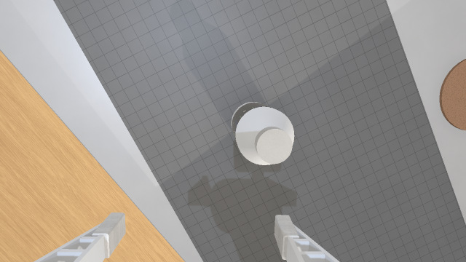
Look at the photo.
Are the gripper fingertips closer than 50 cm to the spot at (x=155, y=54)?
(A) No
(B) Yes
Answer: (B) Yes
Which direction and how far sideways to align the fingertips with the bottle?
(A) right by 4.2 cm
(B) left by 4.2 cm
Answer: (A) right by 4.2 cm
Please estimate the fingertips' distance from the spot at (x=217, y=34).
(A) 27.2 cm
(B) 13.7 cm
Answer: (A) 27.2 cm
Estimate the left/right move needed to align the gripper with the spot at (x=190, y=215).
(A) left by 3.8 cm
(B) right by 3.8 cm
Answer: (A) left by 3.8 cm
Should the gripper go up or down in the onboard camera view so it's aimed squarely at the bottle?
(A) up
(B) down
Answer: (A) up
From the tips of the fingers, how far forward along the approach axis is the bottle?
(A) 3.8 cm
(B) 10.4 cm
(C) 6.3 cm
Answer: (B) 10.4 cm
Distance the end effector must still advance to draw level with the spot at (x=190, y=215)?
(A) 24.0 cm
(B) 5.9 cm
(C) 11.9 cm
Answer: (A) 24.0 cm
